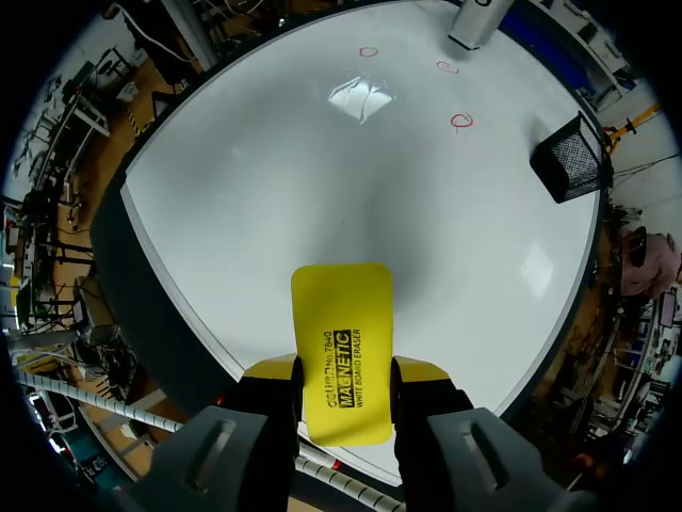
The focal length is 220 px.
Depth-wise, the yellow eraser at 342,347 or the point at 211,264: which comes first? The yellow eraser at 342,347.
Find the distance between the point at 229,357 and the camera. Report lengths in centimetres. 17.7 centimetres.
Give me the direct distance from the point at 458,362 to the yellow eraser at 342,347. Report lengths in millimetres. 145 millimetres.
